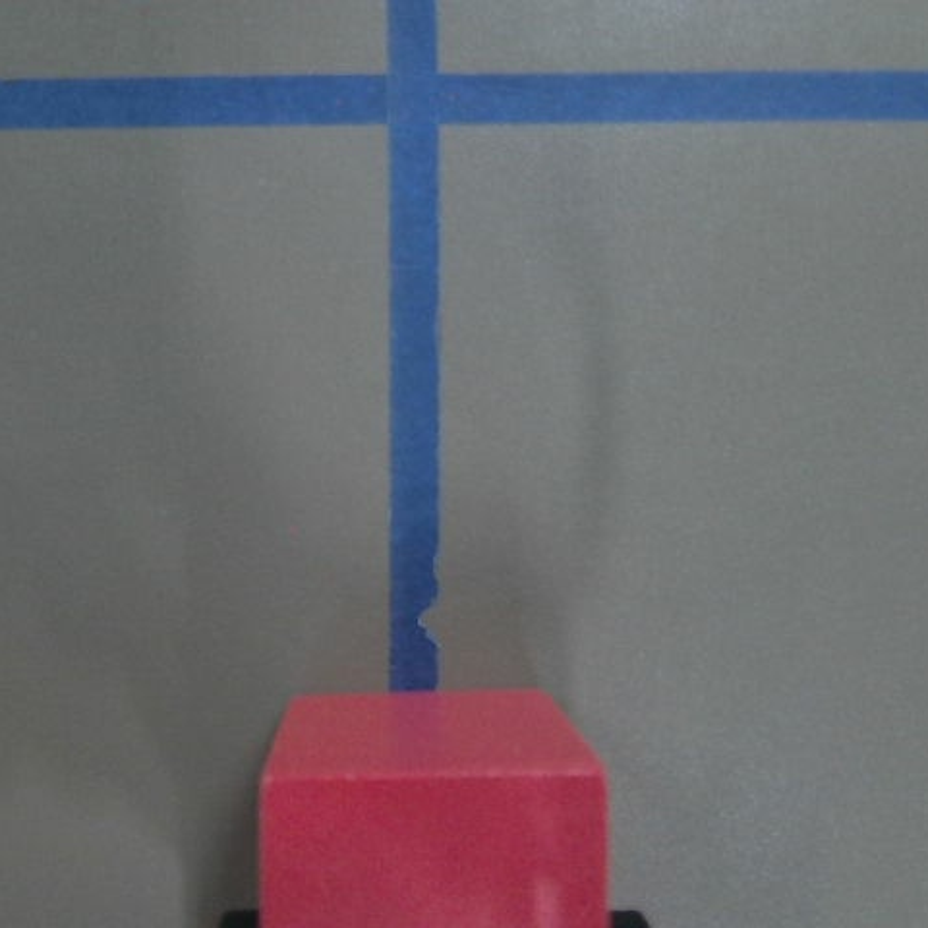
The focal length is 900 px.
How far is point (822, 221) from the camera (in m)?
0.18
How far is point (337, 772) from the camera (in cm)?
13.2
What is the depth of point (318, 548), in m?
0.18
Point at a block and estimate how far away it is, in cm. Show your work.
Location: (420, 811)
Endpoints: (261, 809), (606, 809)
Span in pixels = 606 - 261 = 345 px
Real span ≈ 5.0 cm
Distance = focal length · real span / span in pixels = 900 · 5.0 / 345 = 13.0 cm
